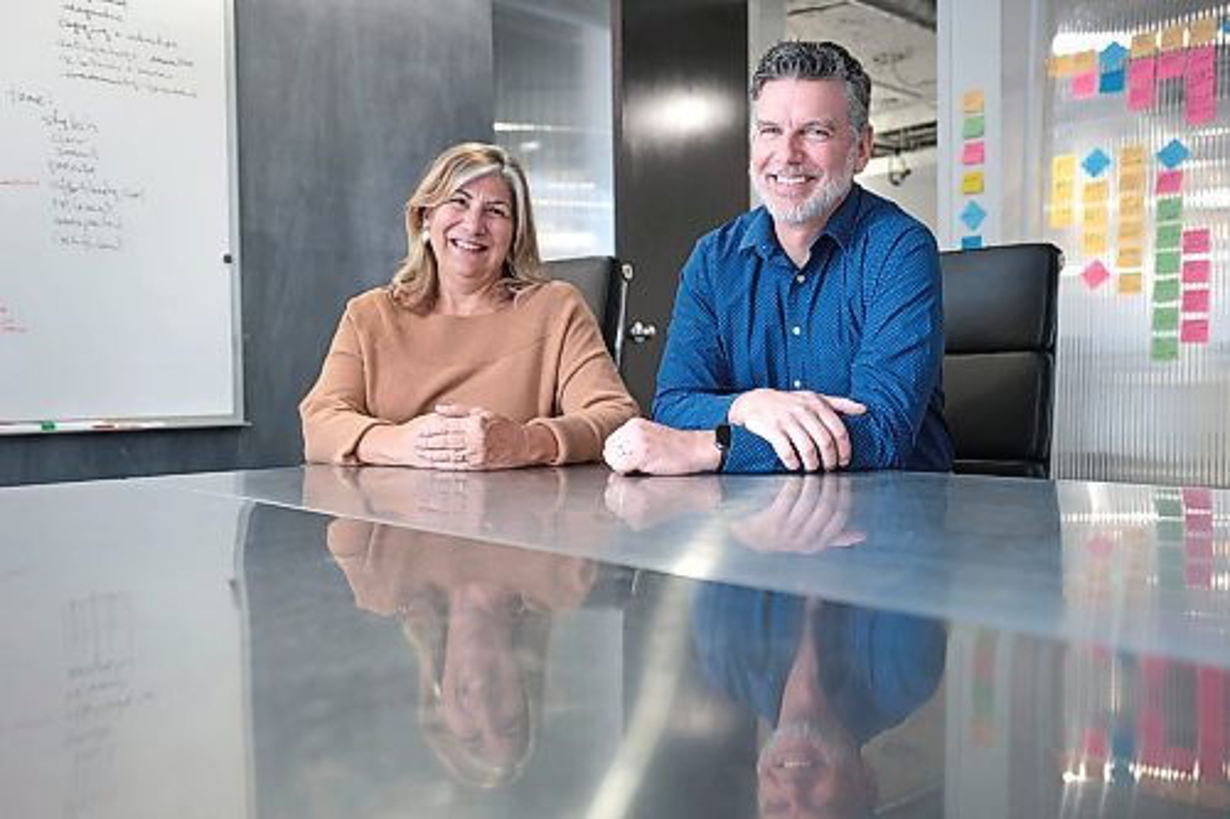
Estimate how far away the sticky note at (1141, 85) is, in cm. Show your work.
Opposite edges: (1142, 54), (1141, 110)
Actual span ≈ 14.7 cm
Span in pixels = sqrt((1142 - 1141)^2 + (110 - 54)^2) = 56 px
Focal length ≈ 1090 px
Depth = focal length * actual span / span in pixels = 1090 * 14.7 / 56 = 286.1 cm
